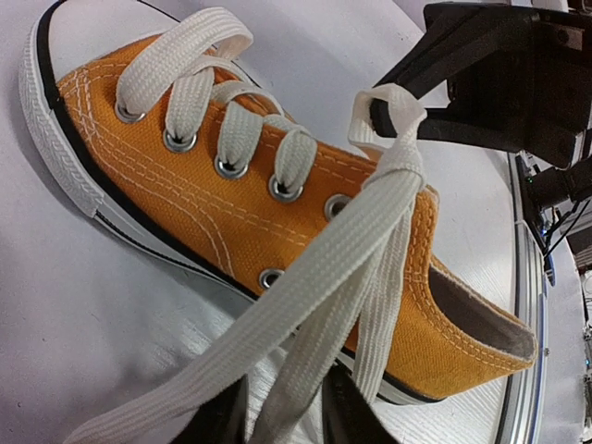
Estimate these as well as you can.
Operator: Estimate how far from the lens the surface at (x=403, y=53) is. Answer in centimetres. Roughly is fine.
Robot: 35 centimetres
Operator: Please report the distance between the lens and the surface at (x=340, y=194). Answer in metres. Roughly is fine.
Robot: 0.09 metres
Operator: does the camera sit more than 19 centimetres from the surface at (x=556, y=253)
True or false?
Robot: true
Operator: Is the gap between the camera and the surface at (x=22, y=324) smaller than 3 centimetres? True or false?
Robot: false
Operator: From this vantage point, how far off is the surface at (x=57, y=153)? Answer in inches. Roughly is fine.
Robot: 3 inches
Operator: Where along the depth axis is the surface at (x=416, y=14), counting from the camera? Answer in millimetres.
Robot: 476 millimetres
